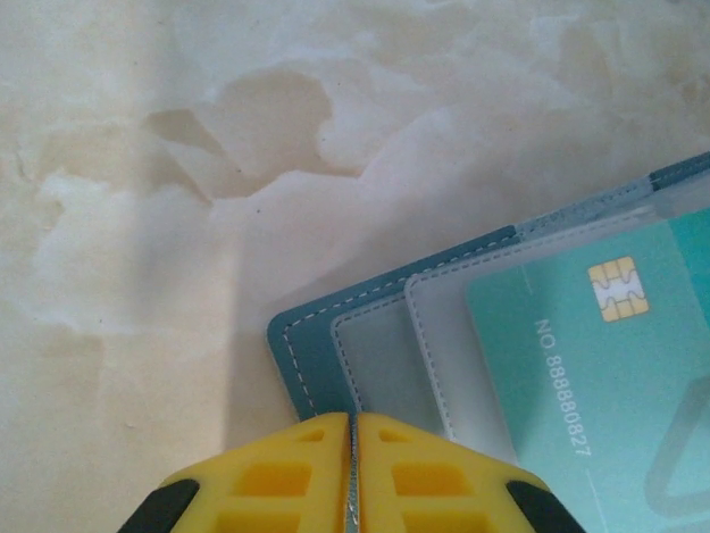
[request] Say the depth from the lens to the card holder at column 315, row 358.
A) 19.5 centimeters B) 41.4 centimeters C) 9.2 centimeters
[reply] C
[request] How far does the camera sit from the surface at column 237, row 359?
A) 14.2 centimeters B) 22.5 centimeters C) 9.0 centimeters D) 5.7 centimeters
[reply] C
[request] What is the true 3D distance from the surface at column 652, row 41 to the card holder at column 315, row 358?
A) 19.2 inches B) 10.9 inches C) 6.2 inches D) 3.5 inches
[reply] C
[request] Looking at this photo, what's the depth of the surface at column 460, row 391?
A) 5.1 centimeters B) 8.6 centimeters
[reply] B
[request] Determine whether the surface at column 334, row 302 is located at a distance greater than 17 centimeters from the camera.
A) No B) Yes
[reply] A
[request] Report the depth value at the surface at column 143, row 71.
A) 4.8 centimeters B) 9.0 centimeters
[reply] B
